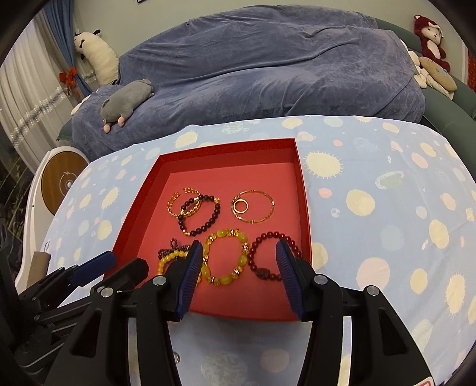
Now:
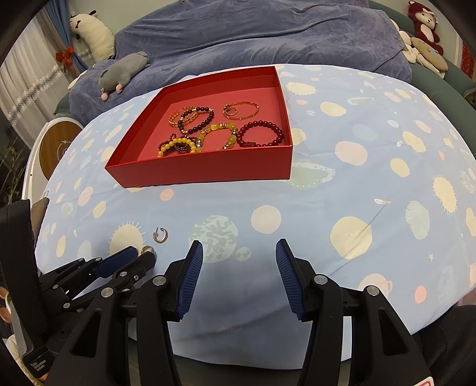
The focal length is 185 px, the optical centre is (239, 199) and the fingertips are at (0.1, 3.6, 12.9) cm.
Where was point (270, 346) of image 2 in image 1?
out of view
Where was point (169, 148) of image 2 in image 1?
[169, 260]
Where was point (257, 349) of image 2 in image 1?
out of view
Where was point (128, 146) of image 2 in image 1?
[127, 238]
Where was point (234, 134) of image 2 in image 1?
[245, 251]
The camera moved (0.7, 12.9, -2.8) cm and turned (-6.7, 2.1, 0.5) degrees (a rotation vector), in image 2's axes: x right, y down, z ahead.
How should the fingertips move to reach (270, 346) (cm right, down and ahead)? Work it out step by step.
Match in image 1: out of view, so can't triangulate
Depth by eye ≈ 11.6 cm
Right of the camera ≈ 2.6 cm
Down from the camera ≈ 12.2 cm
From the fingertips = (right, down, depth) − fingertips = (2.6, 12.2, 11.6) − (0.1, 3.6, 12.9) = (2.5, 8.6, -1.3) cm
Between the fingers? no
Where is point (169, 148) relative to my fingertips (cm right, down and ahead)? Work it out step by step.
Match in image 1: (169, 260)
Lens distortion: too large to triangulate
Depth by eye ≈ 25.1 cm
Right of the camera ≈ -10.3 cm
Down from the camera ≈ -7.6 cm
From the fingertips = (right, down, depth) − fingertips = (-10.3, -7.6, 25.1) − (0.1, 3.6, 12.9) = (-10.4, -11.2, 12.2) cm
Between the fingers? no
